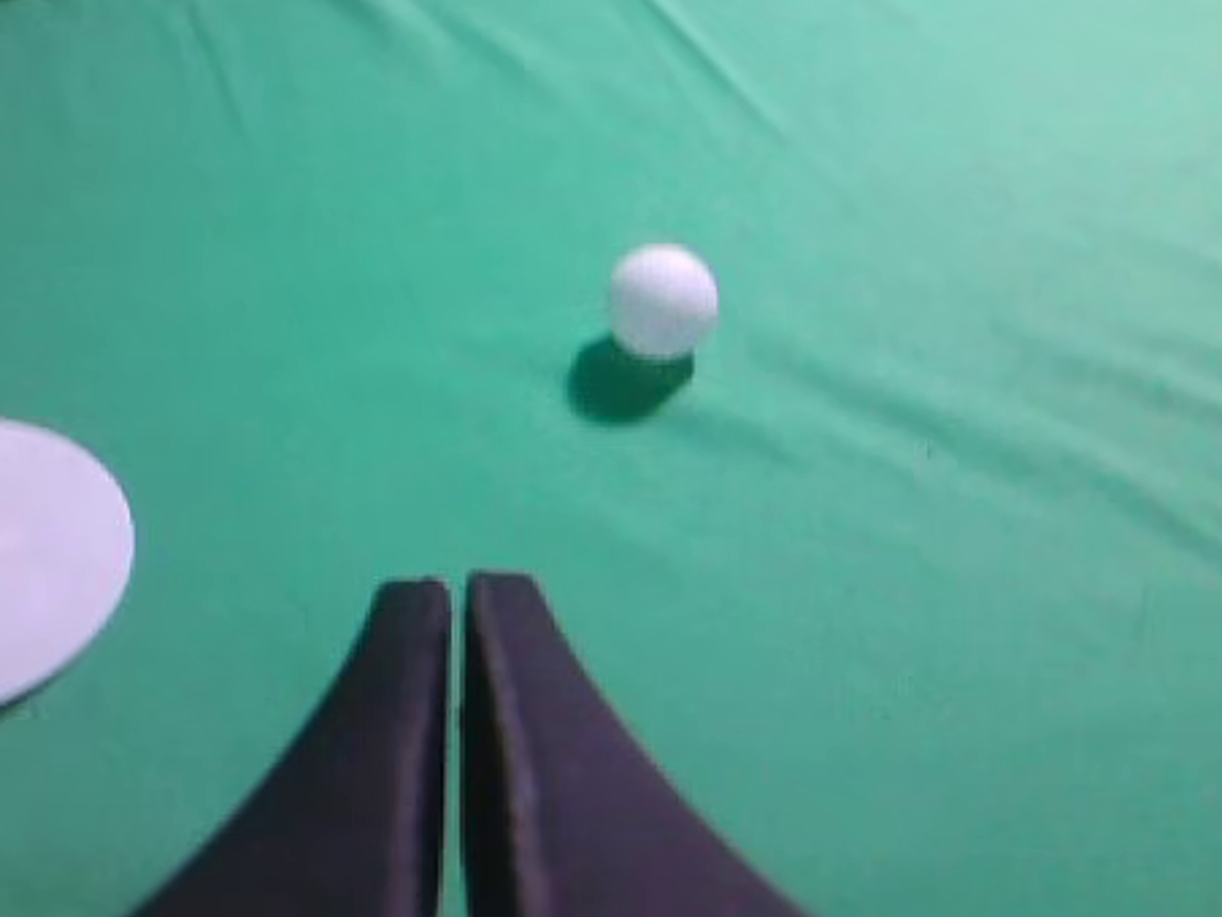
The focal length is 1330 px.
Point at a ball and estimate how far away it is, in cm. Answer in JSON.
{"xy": [663, 285], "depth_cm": 45.0}
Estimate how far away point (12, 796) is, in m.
0.361
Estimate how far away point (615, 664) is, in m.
0.383
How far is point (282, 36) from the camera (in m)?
0.679
